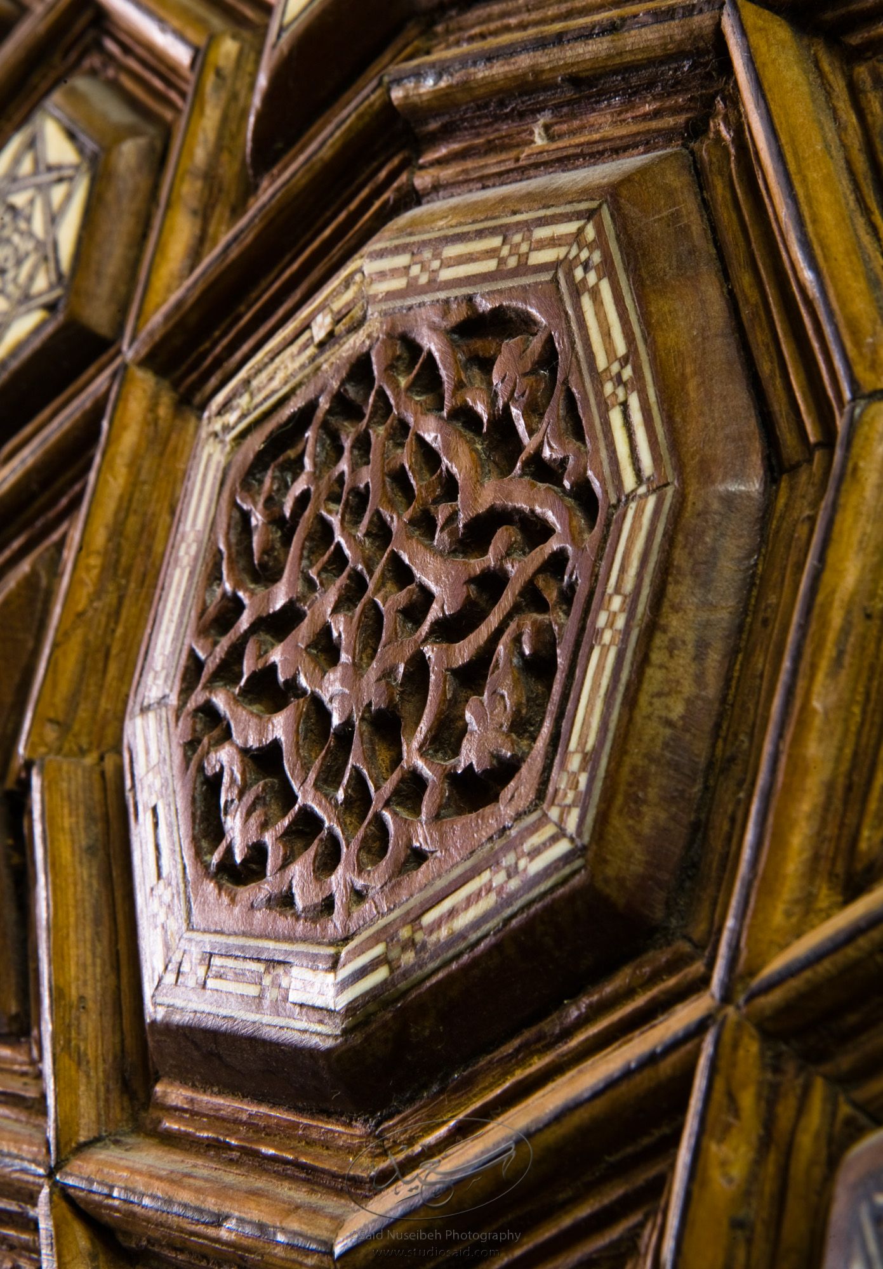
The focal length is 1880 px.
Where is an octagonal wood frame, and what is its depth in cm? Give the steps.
Location: (590, 726)
Endpoints: (311, 1100), (603, 167)
Span in the image = sqrt((603 - 311)**2 + (1100 - 167)**2) = 978 px
Real span ~ 10.8 cm
Depth = focal length * real span / span in the image = 1880 * 10.8 / 978 = 20.8 cm
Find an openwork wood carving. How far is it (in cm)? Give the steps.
Location: (388, 615)
Endpoints: (287, 905), (500, 306)
Span in the image = sqrt((500 - 287)**2 + (905 - 306)**2) = 636 px
Real span ~ 7.3 cm
Depth = focal length * real span / span in the image = 1880 * 7.3 / 636 = 21.6 cm
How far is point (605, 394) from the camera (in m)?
0.206
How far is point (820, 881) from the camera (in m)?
0.179
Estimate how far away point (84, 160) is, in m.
0.295
